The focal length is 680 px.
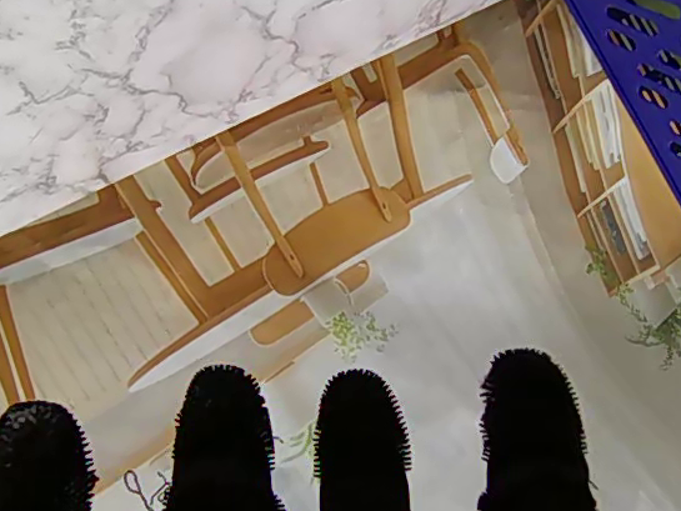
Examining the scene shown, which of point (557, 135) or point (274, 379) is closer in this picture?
point (274, 379)

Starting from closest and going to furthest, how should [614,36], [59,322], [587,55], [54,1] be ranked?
[54,1], [614,36], [59,322], [587,55]

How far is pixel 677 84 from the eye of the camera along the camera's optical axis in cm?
45.6

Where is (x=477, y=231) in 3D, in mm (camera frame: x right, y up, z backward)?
(155, 25, -761)

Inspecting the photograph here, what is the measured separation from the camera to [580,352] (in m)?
0.783

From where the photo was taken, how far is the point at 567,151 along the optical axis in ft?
2.682

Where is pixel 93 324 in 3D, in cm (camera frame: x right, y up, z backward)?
(-19.8, -5.6, -55.9)

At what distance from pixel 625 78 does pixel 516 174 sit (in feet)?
0.918

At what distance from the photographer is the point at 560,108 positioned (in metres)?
0.794

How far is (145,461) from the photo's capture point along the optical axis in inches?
21.44

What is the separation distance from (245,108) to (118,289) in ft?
0.659

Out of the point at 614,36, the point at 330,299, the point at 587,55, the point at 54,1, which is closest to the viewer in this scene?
the point at 54,1

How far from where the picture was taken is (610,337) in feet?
2.671

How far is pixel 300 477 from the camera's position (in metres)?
0.588

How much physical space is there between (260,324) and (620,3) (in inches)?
15.22

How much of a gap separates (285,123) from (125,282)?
0.676 feet

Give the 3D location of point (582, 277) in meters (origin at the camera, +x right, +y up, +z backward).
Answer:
(0.297, -0.028, -0.820)

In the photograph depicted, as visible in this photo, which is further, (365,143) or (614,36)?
(365,143)

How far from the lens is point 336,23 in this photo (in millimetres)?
416

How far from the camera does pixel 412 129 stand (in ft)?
2.340

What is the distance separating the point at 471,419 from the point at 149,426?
316 millimetres

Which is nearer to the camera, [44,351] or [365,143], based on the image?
[44,351]

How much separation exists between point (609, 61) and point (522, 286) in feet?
1.078
